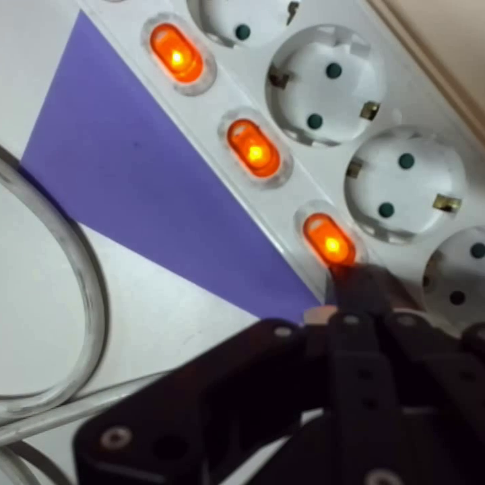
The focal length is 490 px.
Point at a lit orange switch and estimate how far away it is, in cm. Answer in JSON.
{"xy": [329, 236], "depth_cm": 16.9}
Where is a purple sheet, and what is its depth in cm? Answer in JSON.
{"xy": [126, 148], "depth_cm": 21.5}
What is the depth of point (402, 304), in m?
0.168
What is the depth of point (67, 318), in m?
0.229
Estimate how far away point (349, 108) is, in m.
0.177
